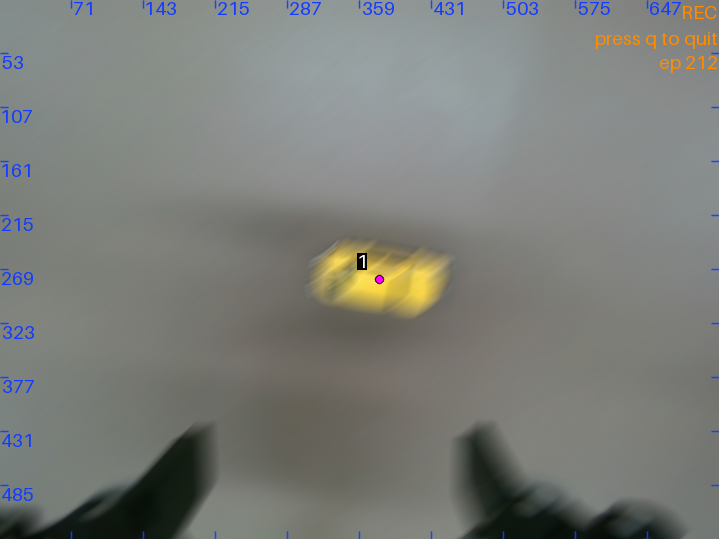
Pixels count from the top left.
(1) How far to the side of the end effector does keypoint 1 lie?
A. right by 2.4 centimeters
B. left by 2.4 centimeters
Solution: A
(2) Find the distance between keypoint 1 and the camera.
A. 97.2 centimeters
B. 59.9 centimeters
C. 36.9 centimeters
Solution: C
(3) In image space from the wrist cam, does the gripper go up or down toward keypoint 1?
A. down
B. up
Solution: B
